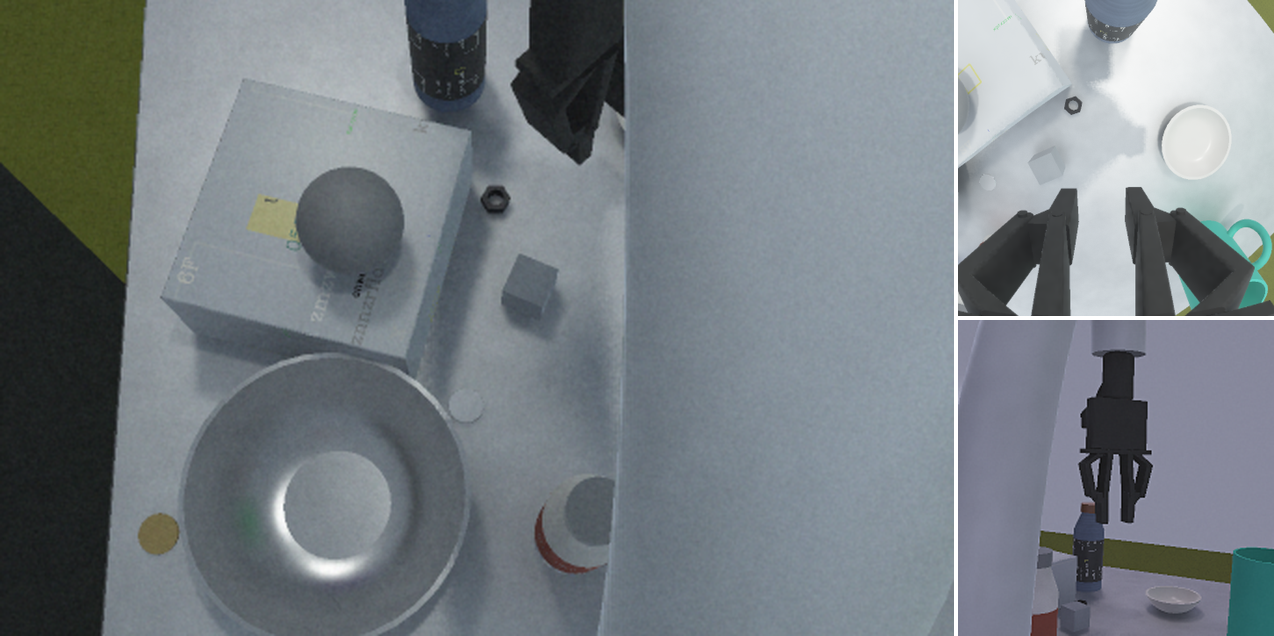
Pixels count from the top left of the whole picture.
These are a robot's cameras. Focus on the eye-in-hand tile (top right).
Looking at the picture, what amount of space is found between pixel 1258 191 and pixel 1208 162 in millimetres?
101

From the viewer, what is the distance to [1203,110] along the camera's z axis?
0.781ft

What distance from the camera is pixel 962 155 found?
0.594 feet

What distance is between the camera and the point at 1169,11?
219 millimetres

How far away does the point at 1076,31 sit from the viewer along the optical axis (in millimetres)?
220

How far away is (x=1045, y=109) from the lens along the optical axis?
0.792 feet

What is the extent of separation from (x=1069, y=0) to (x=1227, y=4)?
16.9cm

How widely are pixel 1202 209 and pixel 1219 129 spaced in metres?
0.103

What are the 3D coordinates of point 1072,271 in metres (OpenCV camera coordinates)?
(-0.057, 0.153, 0.308)

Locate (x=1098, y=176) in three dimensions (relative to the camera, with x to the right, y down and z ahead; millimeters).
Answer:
(-18, 20, 268)

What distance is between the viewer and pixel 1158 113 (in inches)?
9.92

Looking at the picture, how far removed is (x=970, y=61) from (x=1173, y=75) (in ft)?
0.620

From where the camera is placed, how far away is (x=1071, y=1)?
0.688 ft

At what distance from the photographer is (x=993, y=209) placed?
27.2cm
